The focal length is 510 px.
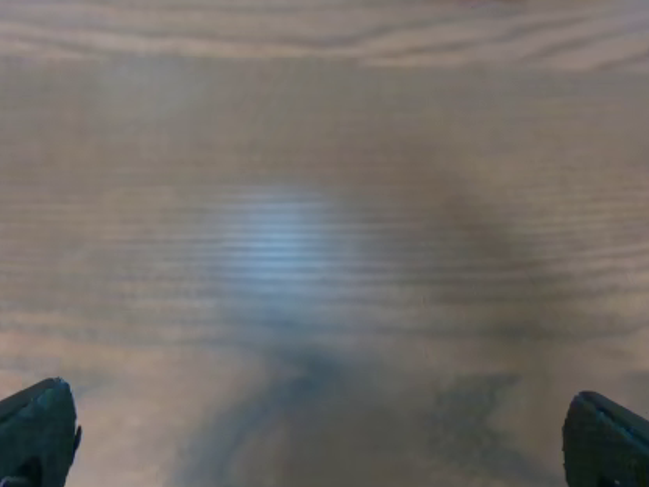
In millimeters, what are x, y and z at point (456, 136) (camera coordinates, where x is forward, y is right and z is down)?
(262, 68, -55)

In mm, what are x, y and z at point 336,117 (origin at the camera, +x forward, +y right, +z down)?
(264, 6, -65)

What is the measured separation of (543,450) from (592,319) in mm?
61

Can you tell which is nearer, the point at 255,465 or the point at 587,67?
the point at 255,465

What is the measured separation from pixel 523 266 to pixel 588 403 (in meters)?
0.140

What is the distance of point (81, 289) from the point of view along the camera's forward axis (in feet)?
0.675

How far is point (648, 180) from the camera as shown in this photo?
0.253 meters

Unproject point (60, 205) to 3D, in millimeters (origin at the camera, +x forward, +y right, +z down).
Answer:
(226, -120, -17)

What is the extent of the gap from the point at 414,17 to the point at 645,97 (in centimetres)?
14.0

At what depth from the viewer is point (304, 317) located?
0.675 ft

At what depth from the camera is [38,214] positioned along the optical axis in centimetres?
22.3

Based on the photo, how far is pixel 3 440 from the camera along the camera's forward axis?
7.4 cm

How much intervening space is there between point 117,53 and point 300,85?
0.105 m

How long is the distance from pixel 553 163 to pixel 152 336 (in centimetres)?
20.7

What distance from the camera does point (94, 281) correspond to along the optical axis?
0.208 meters

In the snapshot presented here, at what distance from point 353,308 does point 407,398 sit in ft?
0.136

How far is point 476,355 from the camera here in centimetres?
20.1

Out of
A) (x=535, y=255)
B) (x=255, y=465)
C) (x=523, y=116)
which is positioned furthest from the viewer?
(x=523, y=116)

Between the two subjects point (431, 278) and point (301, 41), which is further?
point (301, 41)

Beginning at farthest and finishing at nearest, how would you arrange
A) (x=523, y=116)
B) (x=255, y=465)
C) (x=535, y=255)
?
(x=523, y=116), (x=535, y=255), (x=255, y=465)

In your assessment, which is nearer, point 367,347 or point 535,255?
point 367,347

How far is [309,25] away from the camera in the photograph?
302mm

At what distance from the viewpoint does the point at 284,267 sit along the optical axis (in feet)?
0.713
